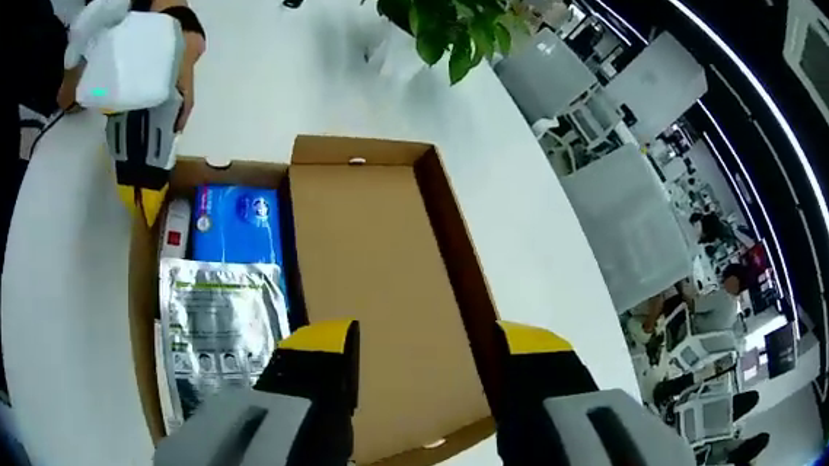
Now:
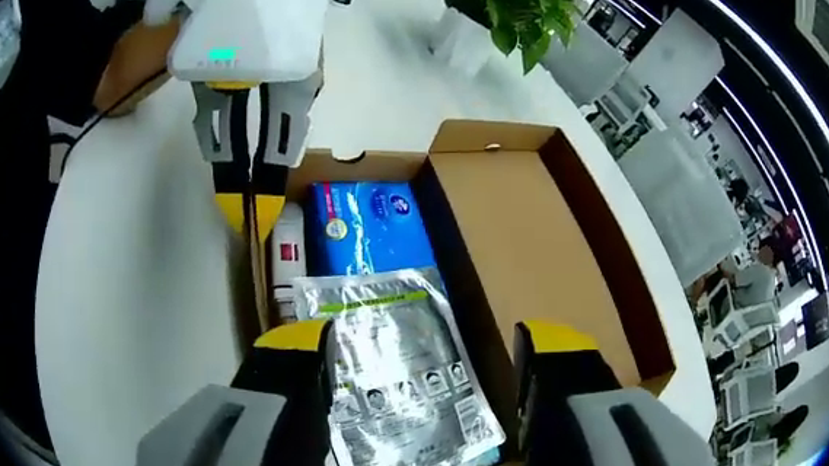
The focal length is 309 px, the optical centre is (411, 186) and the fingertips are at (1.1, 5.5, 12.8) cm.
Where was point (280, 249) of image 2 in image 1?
[168, 235]
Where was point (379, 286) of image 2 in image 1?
[224, 273]
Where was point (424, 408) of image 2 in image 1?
[243, 379]
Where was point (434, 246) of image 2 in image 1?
[283, 248]
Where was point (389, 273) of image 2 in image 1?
[235, 264]
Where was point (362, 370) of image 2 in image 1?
[199, 337]
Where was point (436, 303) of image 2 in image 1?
[270, 295]
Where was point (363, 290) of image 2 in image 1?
[210, 275]
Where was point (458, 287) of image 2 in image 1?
[293, 285]
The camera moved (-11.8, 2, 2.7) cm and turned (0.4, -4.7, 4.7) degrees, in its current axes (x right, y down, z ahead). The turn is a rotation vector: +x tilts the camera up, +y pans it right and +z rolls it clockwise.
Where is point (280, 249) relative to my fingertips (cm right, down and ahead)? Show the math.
Same point in image 1: (168, 235)
Lens distortion: too large to triangulate
Depth by eye ≈ 23.2 cm
Right of the camera ≈ -10.7 cm
Down from the camera ≈ 5.1 cm
Offset = (right, down, depth) - fingertips = (-10.7, 5.1, 23.2) - (1.1, 5.5, 12.8) = (-11.8, -0.4, 10.4) cm
Between the fingers? no
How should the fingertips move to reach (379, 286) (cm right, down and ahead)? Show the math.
Same point in image 1: (224, 273)
Lens distortion: too large to triangulate
Depth by eye ≈ 22.1 cm
Right of the camera ≈ -2.4 cm
Down from the camera ≈ 7.4 cm
Offset = (right, down, depth) - fingertips = (-2.4, 7.4, 22.1) - (1.1, 5.5, 12.8) = (-3.5, 1.9, 9.3) cm
Between the fingers? no
